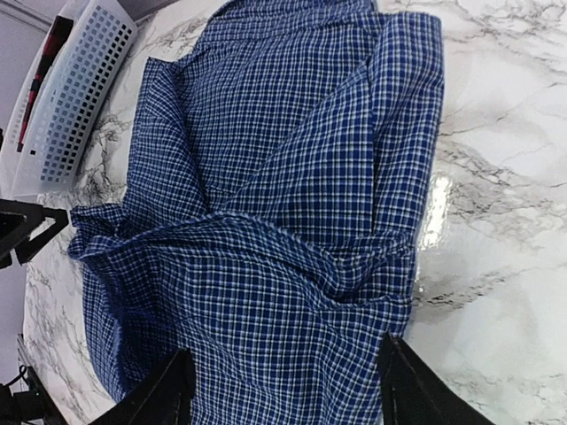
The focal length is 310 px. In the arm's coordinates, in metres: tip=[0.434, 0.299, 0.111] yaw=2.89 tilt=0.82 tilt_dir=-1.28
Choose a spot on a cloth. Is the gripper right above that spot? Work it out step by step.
Cloth: pixel (257, 245)
Where the gripper would land: (344, 329)
Gap right in the image: about -0.041 m
Gap up in the image: about 0.048 m
Image right, in the arm's axes = (cos(yaw), sin(yaw)) = (cos(2.89), sin(2.89)) = (-0.969, 0.249)
Image up, in the arm's axes = (-sin(yaw), cos(yaw)) = (-0.249, -0.969)
Move = gap right * image right + gap up * image up = -0.041 * (-0.969, 0.249) + 0.048 * (-0.249, -0.969) = (0.028, -0.057) m
Target = tip + move = (0.434, 0.299) + (0.028, -0.057) = (0.462, 0.242) m
Distance to move = sqrt(0.028^2 + (-0.057)^2) = 0.064 m
Lined up (within 0.02 m)? 0.064 >= 0.02, so no
